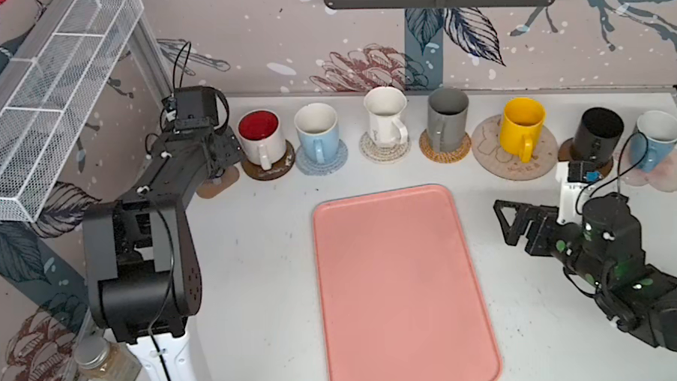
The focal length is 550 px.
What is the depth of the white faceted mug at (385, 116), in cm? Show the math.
True size ≈ 12.2 cm
Edges: (385, 85), (385, 147)
Apparent size = 147 - 85 = 62 px
Depth = focal length × true size / apparent size = 550 × 12.2 / 62 = 108.2 cm
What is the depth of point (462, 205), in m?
1.044
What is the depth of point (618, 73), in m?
1.229
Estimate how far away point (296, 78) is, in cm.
125.6
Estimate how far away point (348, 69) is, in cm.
123.0
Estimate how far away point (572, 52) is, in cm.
120.1
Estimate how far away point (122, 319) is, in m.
0.533
